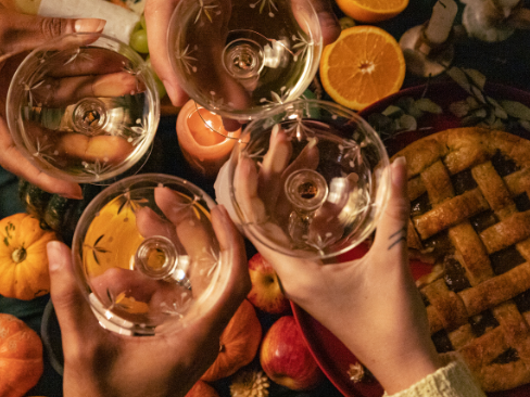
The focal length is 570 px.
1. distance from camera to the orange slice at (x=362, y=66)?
About 0.499 m
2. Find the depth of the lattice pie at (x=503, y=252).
About 0.478 m
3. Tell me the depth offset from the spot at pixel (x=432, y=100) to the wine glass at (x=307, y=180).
About -0.075 m
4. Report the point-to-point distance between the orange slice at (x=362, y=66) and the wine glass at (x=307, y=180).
About 0.142 m
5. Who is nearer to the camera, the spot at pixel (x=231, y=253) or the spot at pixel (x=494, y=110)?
The spot at pixel (x=231, y=253)
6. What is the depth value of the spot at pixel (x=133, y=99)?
About 0.431 m
